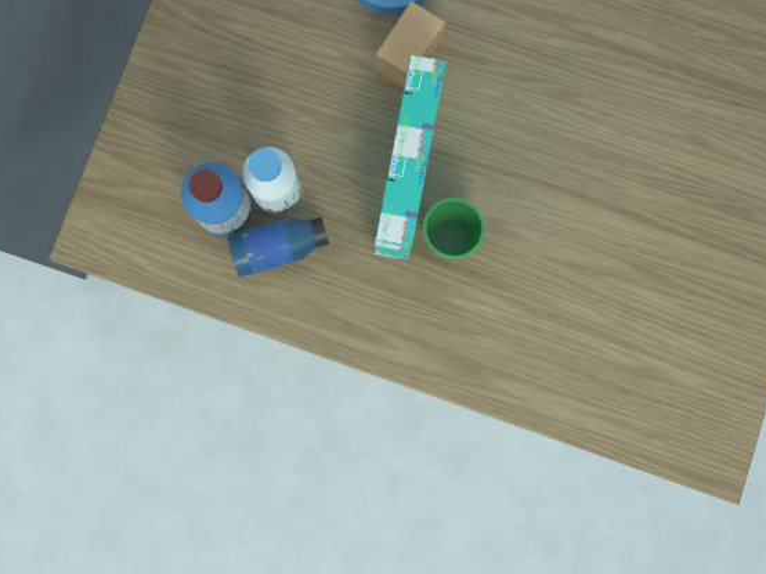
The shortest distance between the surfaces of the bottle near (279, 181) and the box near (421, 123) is 0.090 m.
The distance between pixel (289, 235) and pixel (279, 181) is 0.074 m.
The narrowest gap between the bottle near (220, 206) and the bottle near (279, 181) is 0.004 m.
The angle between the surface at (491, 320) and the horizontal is 0 deg.
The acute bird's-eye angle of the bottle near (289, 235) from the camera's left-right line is 16 deg.
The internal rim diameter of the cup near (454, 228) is 0.055 m.
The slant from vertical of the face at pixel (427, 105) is 90 deg.
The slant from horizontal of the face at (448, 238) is 0 deg.
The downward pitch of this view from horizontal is 85 deg.
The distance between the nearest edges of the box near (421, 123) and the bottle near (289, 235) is 0.047 m.
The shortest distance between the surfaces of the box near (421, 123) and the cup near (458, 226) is 0.008 m.
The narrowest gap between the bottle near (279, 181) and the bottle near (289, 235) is 0.011 m.
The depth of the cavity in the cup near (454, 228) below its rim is 0.061 m.
